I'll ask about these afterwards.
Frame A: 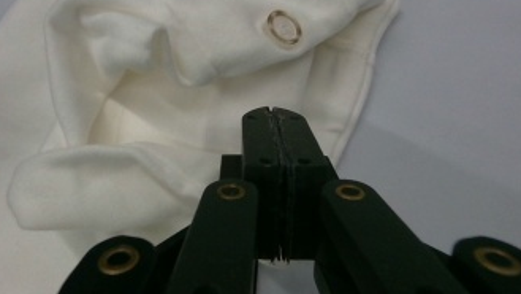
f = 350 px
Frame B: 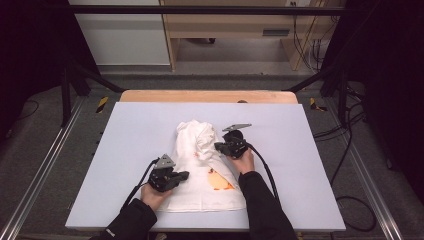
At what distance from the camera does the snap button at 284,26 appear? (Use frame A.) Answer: 0.116 metres
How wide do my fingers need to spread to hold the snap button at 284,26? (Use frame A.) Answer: 0.013 metres
